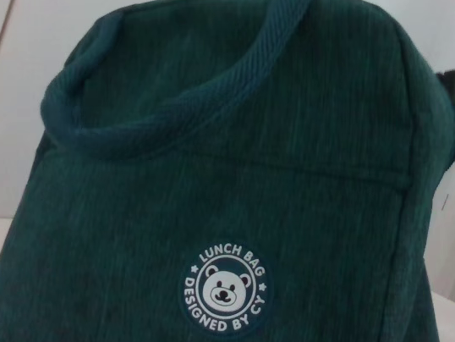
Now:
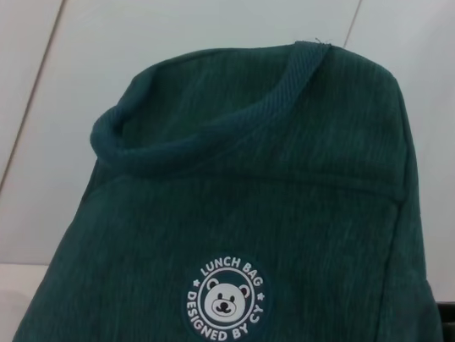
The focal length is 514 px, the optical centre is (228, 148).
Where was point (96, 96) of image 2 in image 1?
[68, 41]
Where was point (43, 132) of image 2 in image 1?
[13, 77]
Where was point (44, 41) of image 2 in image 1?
out of view
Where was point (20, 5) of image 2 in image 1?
out of view
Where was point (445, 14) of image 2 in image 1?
out of view
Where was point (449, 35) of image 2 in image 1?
out of view
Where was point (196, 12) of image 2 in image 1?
out of view
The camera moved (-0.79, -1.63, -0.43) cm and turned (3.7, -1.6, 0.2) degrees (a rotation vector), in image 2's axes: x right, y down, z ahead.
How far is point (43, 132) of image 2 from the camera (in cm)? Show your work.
In image 1: (13, 77)
Lens distortion: small
Corrected for the turn = (13, 77) rotated by (-3.7, 1.6, -0.2) degrees = (31, 112)
Shift in y = 112 - 132 = -20 px
Pixels from centre = 112 - 148 = -36 px
Depth = (focal length * move down - pixels from centre * move ahead) / shift = (514 * (-1.63) - (-36) * (-0.43)) / (-20) = (-837.82 - 15.48) / (-20) = -853.3 / (-20) = 42.7 cm
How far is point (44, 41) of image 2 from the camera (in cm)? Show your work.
In image 1: out of view, so can't triangulate
Depth ~ 40.8 cm
